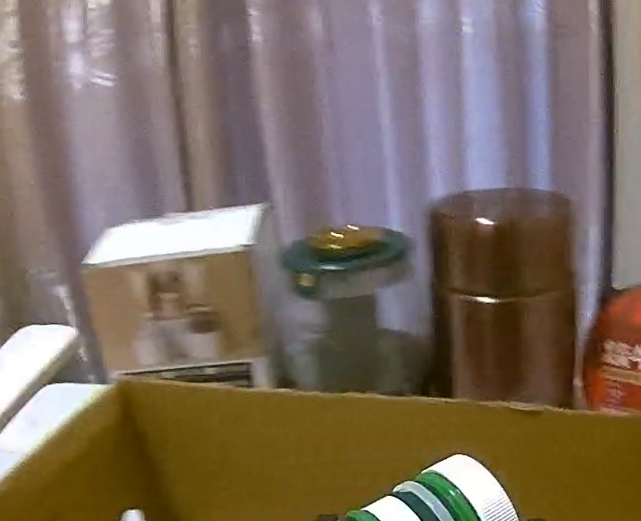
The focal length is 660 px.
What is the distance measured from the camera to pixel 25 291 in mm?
1685

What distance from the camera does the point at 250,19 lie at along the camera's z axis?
1.325 metres

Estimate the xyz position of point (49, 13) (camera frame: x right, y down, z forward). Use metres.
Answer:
(-0.658, -0.604, 1.445)

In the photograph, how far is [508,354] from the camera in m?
0.463

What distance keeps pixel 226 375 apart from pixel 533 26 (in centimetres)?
104.7

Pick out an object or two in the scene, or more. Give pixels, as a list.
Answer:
- box (399, 462)

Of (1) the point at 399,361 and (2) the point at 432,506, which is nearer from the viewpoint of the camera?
(2) the point at 432,506

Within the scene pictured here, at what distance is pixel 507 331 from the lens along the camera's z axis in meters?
0.459

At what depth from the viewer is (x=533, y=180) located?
4.405 feet

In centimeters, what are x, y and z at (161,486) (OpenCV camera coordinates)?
(-11.2, 14.8, 43.2)

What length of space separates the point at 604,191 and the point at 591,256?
148 mm

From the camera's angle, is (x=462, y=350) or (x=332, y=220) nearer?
(x=462, y=350)

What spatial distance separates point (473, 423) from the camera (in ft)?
1.073

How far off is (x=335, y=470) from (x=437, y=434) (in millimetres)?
69

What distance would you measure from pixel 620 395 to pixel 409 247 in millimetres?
197

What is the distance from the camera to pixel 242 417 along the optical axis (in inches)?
15.06

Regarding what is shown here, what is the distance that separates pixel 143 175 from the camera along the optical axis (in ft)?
4.995

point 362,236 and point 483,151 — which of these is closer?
point 362,236
